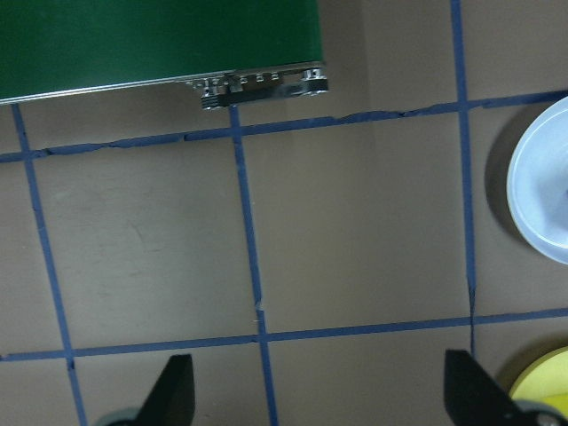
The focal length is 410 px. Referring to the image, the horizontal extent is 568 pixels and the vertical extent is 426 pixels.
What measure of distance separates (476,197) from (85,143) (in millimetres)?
433

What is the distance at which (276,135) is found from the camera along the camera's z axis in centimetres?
44.4

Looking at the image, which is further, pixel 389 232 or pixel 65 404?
pixel 65 404

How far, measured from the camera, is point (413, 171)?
44.3 cm

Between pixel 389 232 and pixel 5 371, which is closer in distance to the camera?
pixel 389 232

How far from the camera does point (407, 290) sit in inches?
18.38

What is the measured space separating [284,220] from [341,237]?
6.6cm

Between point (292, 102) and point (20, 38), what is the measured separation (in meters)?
0.26

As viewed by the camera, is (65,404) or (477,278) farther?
(65,404)

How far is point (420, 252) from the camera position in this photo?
458 mm

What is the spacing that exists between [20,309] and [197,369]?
8.89 inches

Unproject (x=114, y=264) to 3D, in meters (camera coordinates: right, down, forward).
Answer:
(-0.202, 0.060, 0.479)

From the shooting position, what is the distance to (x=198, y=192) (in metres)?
0.46

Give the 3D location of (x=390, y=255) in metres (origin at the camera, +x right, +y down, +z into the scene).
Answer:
(0.115, 0.048, 0.461)

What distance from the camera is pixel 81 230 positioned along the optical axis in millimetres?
474

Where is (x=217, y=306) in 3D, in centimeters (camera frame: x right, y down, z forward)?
(-8.2, 11.1, 48.2)

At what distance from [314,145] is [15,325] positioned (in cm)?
42.2

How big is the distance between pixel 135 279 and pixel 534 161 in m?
0.46

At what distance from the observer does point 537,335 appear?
18.47 inches

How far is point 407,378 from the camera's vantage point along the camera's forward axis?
1.591 feet

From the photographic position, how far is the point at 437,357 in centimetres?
47.9
